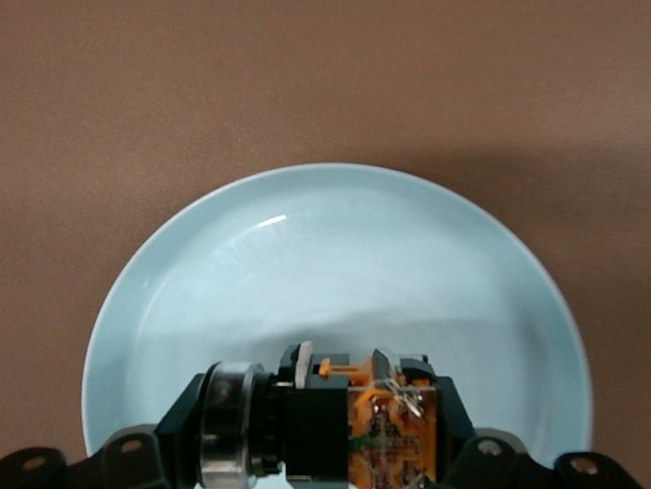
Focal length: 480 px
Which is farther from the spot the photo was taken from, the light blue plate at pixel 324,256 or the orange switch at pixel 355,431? The light blue plate.
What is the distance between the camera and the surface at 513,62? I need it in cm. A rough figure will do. 17cm.
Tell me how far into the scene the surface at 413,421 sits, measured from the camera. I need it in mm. 124mm.
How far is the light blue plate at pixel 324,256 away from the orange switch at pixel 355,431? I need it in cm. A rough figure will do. 7cm.
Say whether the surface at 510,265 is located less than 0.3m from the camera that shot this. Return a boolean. True
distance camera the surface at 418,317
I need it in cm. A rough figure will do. 18cm.
